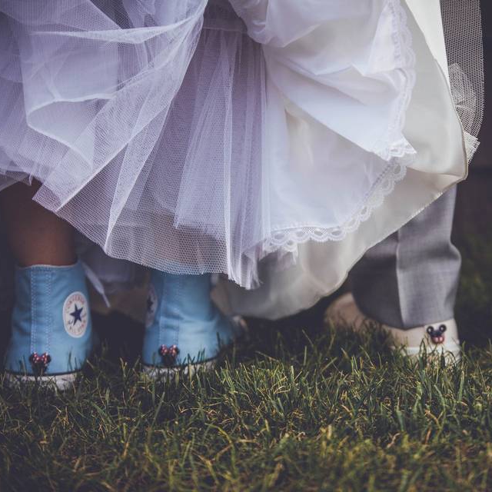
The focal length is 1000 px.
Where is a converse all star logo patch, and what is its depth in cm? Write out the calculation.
Pixel: (75, 314)
Opposite edges: (75, 337), (76, 292)
Span in pixels = √((76 − 75)² + (337 − 292)²) = 45 px
Real span ≈ 5.5 cm
Depth = focal length × real span ÷ span in pixels = 1000 × 5.5 ÷ 45 = 122.2 cm
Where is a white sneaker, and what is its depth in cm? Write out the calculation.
Pixel: (398, 337)
Opposite edges: (327, 309), (460, 349)
Span in pixels = √((460 − 327)² + (349 − 309)²) = 139 px
Real span ≈ 17.6 cm
Depth = focal length × real span ÷ span in pixels = 1000 × 17.6 ÷ 139 = 126.6 cm
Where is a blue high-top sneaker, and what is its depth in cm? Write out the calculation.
Pixel: (48, 326)
Opposite edges: (44, 381), (54, 267)
Span in pixels = √((54 − 44)² + (381 − 267)²) = 114 px
Real span ≈ 13.7 cm
Depth = focal length × real span ÷ span in pixels = 1000 × 13.7 ÷ 114 = 120.2 cm
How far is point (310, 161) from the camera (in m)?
1.158
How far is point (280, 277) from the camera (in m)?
1.286
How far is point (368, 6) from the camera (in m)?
1.069
